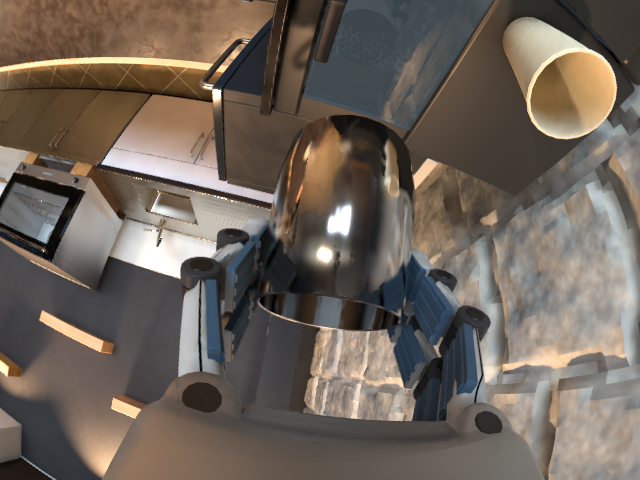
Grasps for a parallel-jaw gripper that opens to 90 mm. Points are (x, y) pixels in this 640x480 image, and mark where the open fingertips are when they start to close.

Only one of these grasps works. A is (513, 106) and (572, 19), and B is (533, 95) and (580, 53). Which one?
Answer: A

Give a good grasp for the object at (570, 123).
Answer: [[517, 108], [595, 40]]

